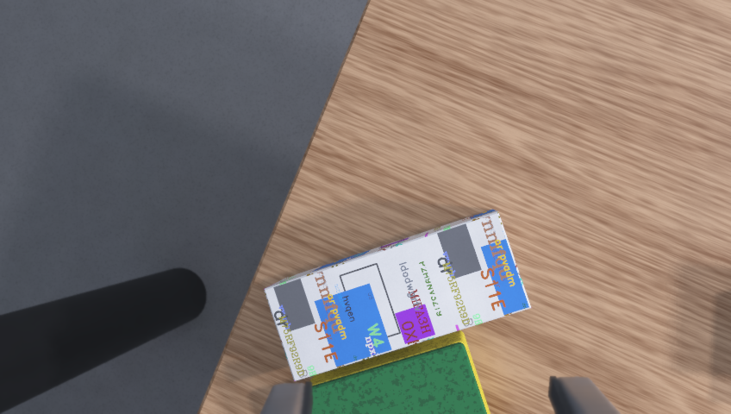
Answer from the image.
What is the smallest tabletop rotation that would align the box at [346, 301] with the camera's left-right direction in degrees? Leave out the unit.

19

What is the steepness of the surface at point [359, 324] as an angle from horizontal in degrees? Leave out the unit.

0

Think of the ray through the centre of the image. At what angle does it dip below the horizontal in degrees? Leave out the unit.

82

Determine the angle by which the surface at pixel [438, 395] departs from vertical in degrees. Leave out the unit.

90

